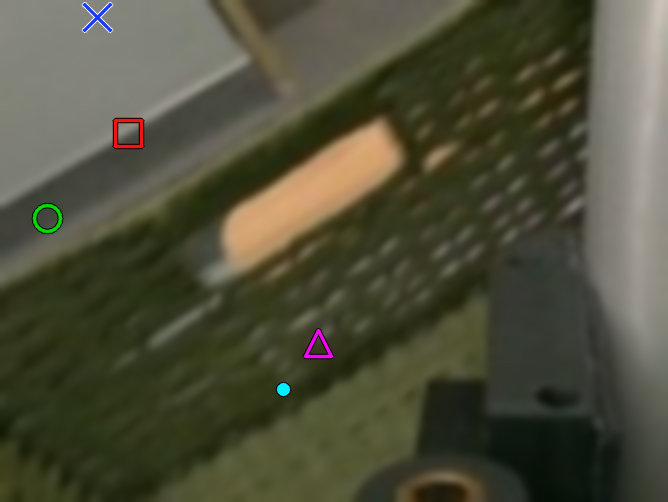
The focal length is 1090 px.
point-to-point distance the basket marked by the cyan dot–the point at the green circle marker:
47.5 inches
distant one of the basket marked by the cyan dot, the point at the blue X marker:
the point at the blue X marker
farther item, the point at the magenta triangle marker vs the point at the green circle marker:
the point at the green circle marker
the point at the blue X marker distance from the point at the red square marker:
6.7 inches
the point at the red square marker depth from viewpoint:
60.7 inches
